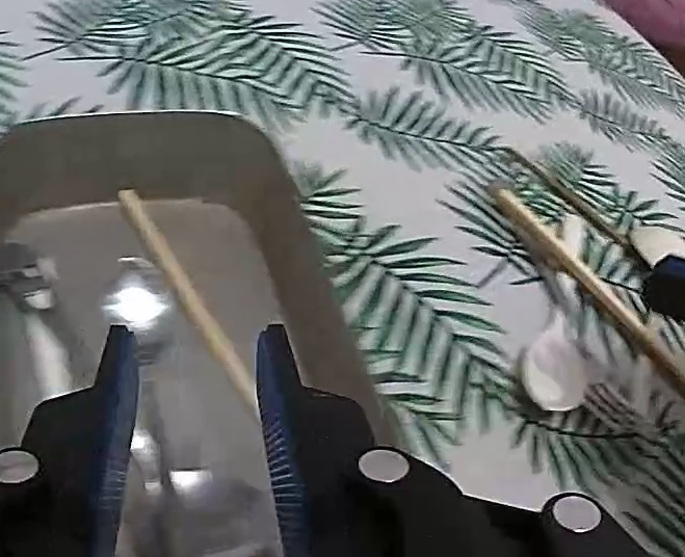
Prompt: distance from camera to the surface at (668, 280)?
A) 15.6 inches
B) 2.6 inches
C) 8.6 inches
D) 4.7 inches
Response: C)

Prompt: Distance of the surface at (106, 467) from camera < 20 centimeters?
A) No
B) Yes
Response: B)

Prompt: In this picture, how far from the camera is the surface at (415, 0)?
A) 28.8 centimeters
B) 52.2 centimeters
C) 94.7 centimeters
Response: B)

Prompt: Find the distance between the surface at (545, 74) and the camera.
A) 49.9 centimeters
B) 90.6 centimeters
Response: A)

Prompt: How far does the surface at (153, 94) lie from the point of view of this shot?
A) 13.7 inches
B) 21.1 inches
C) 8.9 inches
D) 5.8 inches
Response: A)

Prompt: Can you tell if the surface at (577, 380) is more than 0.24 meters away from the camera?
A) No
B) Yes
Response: B)

